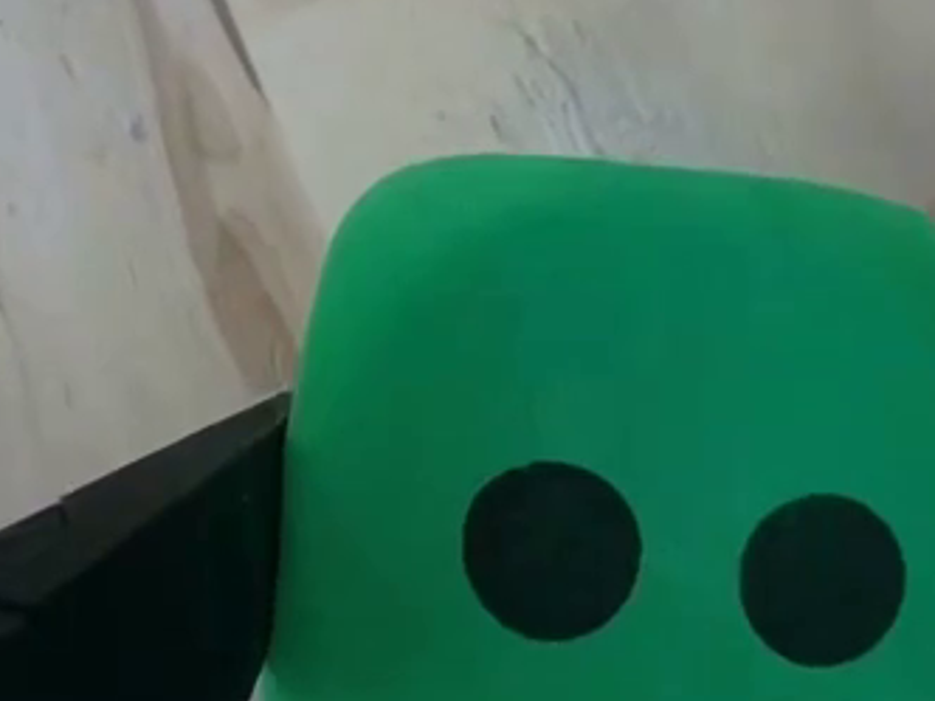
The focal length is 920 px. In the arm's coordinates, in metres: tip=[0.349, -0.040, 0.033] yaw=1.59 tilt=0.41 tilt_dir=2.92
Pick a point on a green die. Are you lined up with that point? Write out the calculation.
Green die: at (651, 465)
Spot straight below the gripper: (660, 423)
Offset right in the picture ≈ -0.003 m
Offset up in the picture ≈ -0.003 m
Picture right, in the arm's axes = (cos(yaw), sin(yaw)) = (cos(1.59), sin(1.59)) = (-0.019, 1.000)
Picture up, in the arm's axes = (-sin(yaw), cos(yaw)) = (-1.000, -0.019)
Move = offset right × picture right + offset up × picture up = -0.003 × (-0.019, 1.000) + (-0.003) × (-1.000, -0.019) = (0.003, -0.003) m
New position = tip + move = (0.349, -0.040) + (0.003, -0.003) = (0.352, -0.043) m
Length of the move = √(0.003² + (-0.003)²) = 0.004 m
Lined up (within 0.02 m)? 0.004 < 0.02, so yes
